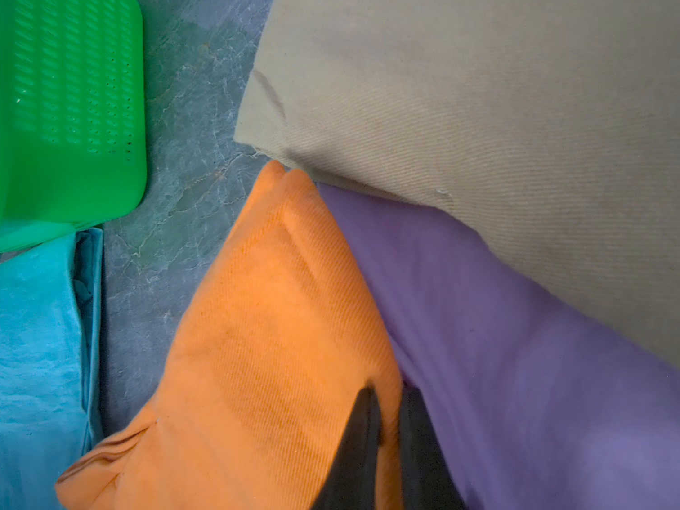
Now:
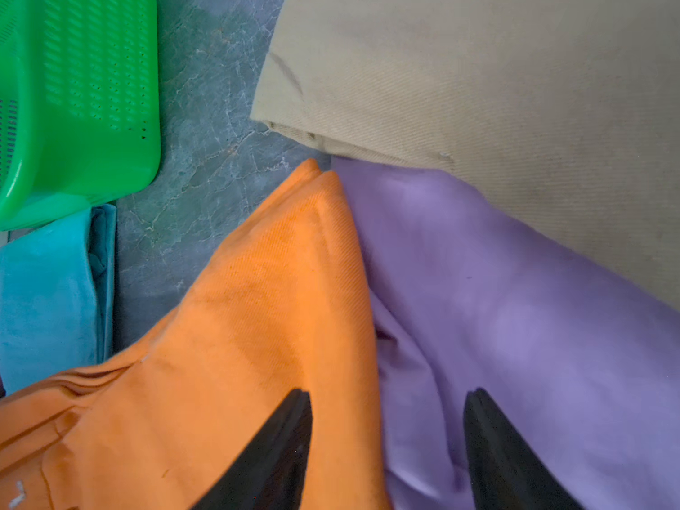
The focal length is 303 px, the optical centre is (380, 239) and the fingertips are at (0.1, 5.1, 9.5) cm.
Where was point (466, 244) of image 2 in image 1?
[472, 290]
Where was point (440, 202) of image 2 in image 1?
[442, 241]
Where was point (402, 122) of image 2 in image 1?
[393, 154]
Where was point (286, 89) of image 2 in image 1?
[269, 111]
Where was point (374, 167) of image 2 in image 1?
[365, 199]
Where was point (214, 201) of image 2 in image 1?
[201, 227]
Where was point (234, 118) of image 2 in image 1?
[222, 139]
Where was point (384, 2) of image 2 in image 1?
[376, 17]
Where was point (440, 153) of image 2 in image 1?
[436, 190]
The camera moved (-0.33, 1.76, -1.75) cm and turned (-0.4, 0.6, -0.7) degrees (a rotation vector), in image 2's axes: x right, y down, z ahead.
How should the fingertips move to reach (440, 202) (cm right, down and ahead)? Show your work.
Match in image 1: (442, 241)
Lens distortion: small, but non-square pixels can throw off triangulation
Depth ~ 15.8 cm
Right of the camera = (x - centre x) * depth / focal length = (440 - 380) * 15.8 / 303 = 3.1 cm
Down from the camera = (y - centre y) * depth / focal length = (202 - 239) * 15.8 / 303 = -1.9 cm
From the fingertips = (right, down, depth) - fingertips = (3.1, -1.9, 15.8) - (0.1, 5.1, 9.5) = (3.0, -7.0, 6.3) cm
If I closed now, would that point be between the fingertips? no
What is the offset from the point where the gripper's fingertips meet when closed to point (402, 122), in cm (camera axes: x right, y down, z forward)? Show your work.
Match in image 1: (393, 154)
Lens distortion: small, but non-square pixels can throw off triangulation
Depth ~ 15.0 cm
Right of the camera ~ 1.1 cm
Down from the camera ~ -5.4 cm
From the fingertips = (right, down, depth) - fingertips = (1.1, -5.4, 15.0) - (0.1, 5.1, 9.5) = (1.0, -10.5, 5.5) cm
If I closed now, would that point be between the fingertips? no
